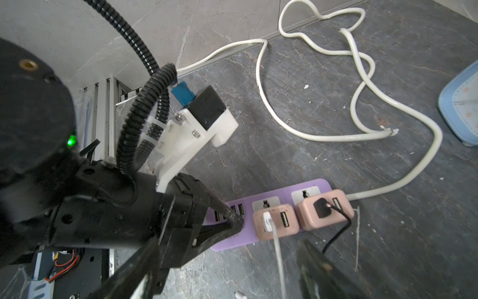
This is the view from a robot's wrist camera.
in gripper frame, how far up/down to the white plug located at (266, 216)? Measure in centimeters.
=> The gripper's vertical error to the white plug located at (266, 216), expressed in its own frame, is 3.0 centimeters down.
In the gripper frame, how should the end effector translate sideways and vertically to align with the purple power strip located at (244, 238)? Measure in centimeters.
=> Move the gripper 1.6 centimeters to the right and 8.5 centimeters down.
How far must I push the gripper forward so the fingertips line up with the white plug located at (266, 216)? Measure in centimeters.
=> Roughly 4.8 centimeters ahead of the tips.
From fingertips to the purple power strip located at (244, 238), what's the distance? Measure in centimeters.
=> The gap is 11.1 centimeters.
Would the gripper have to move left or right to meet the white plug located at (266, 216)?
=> Right, as far as I can tell.
